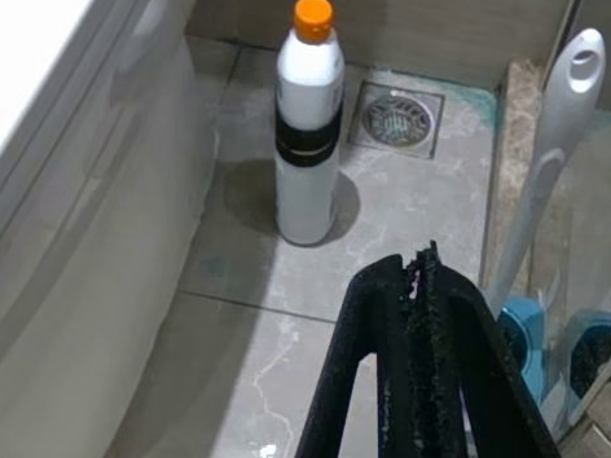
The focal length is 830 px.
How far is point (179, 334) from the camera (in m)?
0.817
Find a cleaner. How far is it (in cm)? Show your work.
Position in the image: (308, 123)
Edges: (274, 117), (341, 121)
Apparent size = sqrt((341 - 274)^2 + (121 - 117)^2) = 67 px
Real size: about 5.9 cm
Distance from the camera = focal length * real size / apparent size = 830 * 5.9 / 67 = 73.1 cm
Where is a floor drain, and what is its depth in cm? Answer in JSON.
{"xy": [396, 118], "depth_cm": 94.9}
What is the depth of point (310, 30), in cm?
65.8
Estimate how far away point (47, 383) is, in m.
0.652
